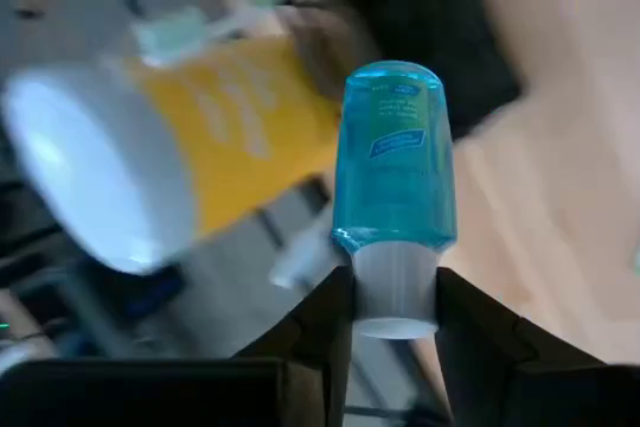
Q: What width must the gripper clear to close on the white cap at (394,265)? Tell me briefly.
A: Close to 0.7 in.
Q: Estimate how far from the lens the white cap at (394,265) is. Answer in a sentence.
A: I'd say 3.7 in.
